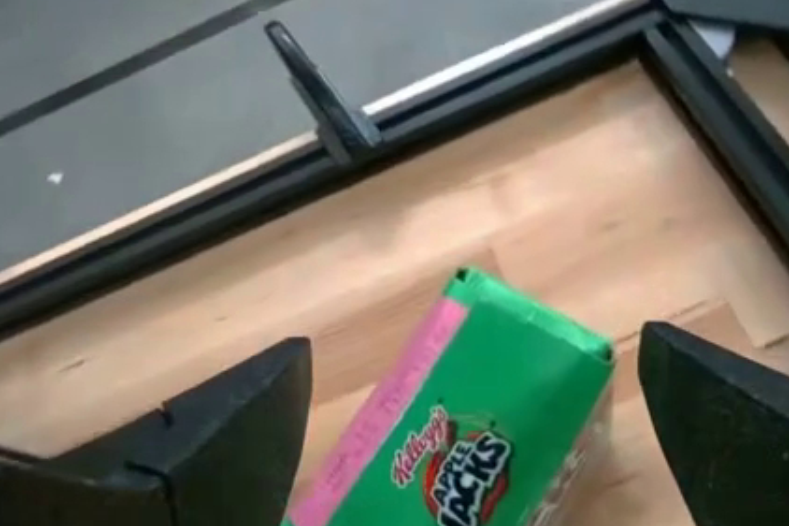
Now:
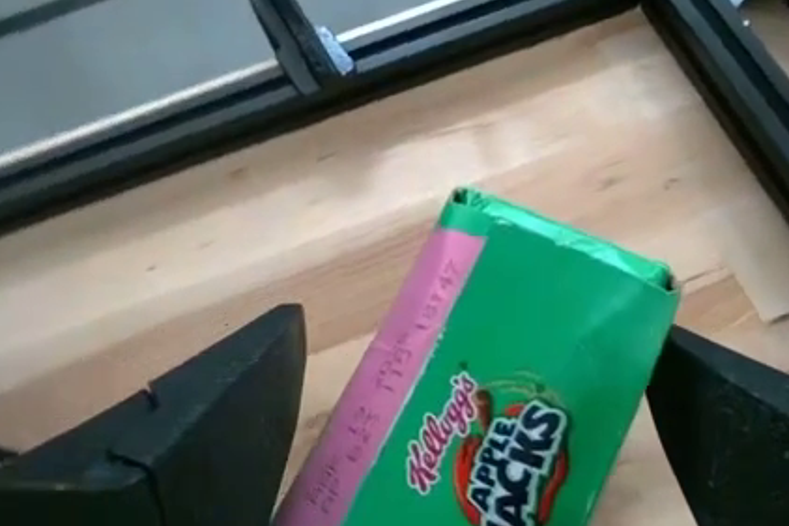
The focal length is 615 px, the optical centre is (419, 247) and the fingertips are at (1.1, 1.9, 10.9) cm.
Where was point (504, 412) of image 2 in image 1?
[464, 437]
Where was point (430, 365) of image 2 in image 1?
[418, 397]
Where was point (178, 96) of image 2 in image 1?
[234, 170]
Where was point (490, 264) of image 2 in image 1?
[470, 330]
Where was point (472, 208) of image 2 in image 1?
[467, 285]
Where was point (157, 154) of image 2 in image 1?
[221, 222]
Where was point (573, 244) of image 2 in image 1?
[533, 319]
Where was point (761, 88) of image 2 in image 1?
[746, 134]
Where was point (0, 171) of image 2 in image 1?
[92, 246]
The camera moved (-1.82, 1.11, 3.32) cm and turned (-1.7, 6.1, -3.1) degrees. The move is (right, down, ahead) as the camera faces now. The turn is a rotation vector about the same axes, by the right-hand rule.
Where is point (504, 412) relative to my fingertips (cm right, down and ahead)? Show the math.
Same point in image 1: (464, 437)
Lens distortion: small
With the camera's turn undone = (464, 437) rotated by (1.7, -6.1, 3.1) degrees = (389, 417)
Disparity in x = 389 - 504 = -115 px
Pixels from centre = 389 - 419 = -30 px
Depth = (focal length × move right - pixels from centre × move ahead) / disparity = (615 × (-1.82) - (-30) × 3.32) / (-115) = (-1119.3 - (-99.6)) / (-115) = -1019.7 / (-115) = 8.9 cm
Right of the camera = (x - centre x) × depth / focal length = (504 - 419) × 8.9 / 615 = 1.2 cm
Down from the camera = (y - centre y) × depth / focal length = (412 - 247) × 8.9 / 615 = 2.4 cm
From the fingertips = (right, down, depth) - fingertips = (1.2, 2.4, 8.9) - (1.1, 1.9, 10.9) = (0.1, 0.5, -2.0) cm
Between the fingers? yes
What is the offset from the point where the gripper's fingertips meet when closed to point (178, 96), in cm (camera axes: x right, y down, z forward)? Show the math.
Same point in image 1: (234, 170)
Lens distortion: small
With the camera's turn undone = (234, 170) rotated by (1.7, -6.1, 3.1) degrees = (164, 136)
Disparity in y = 136 - 96 = 40 px
Pixels from centre = 136 - 247 = -111 px
Depth = (focal length × move down - pixels from centre × move ahead) / disparity = (615 × 1.11 - (-111) × 3.32) / 40 = (682.65 - (-368.52)) / 40 = 1051.17 / 40 = 26.3 cm
Right of the camera = (x - centre x) × depth / focal length = (178 - 419) × 26.3 / 615 = -10.3 cm
Down from the camera = (y - centre y) × depth / focal length = (96 - 247) × 26.3 / 615 = -6.5 cm
From the fingertips = (right, down, depth) - fingertips = (-10.3, -6.5, 26.3) - (1.1, 1.9, 10.9) = (-11.4, -8.4, 15.4) cm
Between the fingers? no
